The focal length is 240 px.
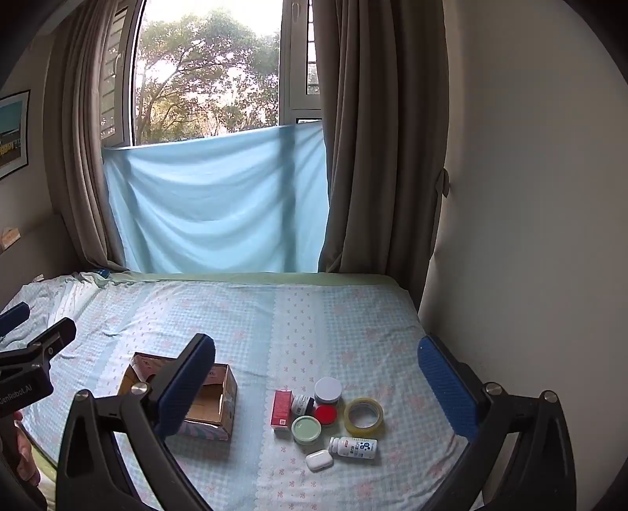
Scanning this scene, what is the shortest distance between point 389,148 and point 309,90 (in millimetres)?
463

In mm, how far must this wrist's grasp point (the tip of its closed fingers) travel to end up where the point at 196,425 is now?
498

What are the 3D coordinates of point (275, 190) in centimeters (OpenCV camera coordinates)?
(-18.3, -36.9, 107.7)

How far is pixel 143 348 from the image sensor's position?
0.658 meters

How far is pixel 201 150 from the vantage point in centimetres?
95.6

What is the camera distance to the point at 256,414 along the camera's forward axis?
531mm

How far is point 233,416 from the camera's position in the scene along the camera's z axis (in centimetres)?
51.0

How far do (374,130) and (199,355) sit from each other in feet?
2.894

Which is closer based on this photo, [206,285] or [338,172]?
[338,172]

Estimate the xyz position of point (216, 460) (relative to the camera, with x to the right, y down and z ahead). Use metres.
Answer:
(-0.233, 0.456, 0.400)

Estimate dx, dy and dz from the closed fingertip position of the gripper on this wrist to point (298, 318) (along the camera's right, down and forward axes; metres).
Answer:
(-0.056, 0.137, 0.695)

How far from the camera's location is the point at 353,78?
628 mm

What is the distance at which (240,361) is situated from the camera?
0.663 meters

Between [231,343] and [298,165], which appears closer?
[231,343]

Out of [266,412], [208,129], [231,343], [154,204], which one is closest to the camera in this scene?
[266,412]

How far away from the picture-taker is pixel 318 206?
1126 millimetres

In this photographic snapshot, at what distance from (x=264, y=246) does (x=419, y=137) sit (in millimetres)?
895

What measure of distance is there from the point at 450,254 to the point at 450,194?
0.782ft

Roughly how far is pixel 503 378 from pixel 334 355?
0.536m

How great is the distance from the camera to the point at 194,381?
0.087m

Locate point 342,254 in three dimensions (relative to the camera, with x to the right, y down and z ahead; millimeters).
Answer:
(118, -62, 1018)

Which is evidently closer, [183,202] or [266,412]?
[266,412]

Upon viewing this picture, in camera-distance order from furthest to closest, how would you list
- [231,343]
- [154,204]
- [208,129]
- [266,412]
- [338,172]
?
1. [154,204]
2. [208,129]
3. [338,172]
4. [231,343]
5. [266,412]

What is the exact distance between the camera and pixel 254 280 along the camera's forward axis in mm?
1002

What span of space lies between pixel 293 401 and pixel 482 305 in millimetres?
643

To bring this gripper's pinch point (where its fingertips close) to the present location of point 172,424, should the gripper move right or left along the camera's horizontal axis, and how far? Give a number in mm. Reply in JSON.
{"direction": "left", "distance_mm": 55}

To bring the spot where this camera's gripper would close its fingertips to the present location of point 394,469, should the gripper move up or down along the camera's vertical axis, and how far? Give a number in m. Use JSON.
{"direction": "down", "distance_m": 0.420}
